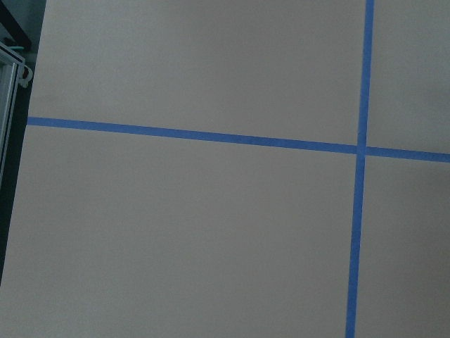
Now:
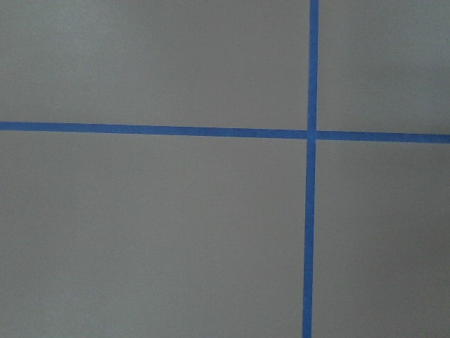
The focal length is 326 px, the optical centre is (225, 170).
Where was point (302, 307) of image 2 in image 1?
[345, 321]
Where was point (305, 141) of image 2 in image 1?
[355, 155]
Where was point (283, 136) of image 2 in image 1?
[333, 149]
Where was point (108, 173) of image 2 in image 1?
[158, 175]
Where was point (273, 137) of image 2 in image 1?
[323, 150]
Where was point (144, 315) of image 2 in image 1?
[185, 319]
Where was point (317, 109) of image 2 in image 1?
[367, 125]
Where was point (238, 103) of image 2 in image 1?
[290, 115]
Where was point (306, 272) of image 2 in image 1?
[350, 286]
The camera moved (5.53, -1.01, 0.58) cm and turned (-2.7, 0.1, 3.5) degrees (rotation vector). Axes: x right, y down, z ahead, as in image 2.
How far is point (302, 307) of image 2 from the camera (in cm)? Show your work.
In image 1: (345, 321)
Lens distortion: small
Without the rotation = (345, 321) rotated by (2.7, -0.1, -3.5) degrees = (350, 295)
Disparity in x = 350 − 302 = 48 px
Pixels from centre = 350 − 225 = 125 px
Depth = (focal length × move right − pixels from centre × move ahead) ÷ disparity = (326 × 5.53 − 125 × 0.58) ÷ 48 = (1802.78 − 72.5) ÷ 48 = 1730.28 ÷ 48 = 36.0 cm
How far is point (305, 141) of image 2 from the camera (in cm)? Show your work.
In image 1: (355, 155)
Lens distortion: small
Without the rotation = (355, 155) rotated by (2.7, -0.1, -3.5) degrees = (353, 132)
Disparity in x = 353 − 305 = 48 px
Pixels from centre = 353 − 225 = 128 px
Depth = (focal length × move right − pixels from centre × move ahead) ÷ disparity = (326 × 5.53 − 128 × 0.58) ÷ 48 = (1802.78 − 74.24) ÷ 48 = 1728.54 ÷ 48 = 36.0 cm
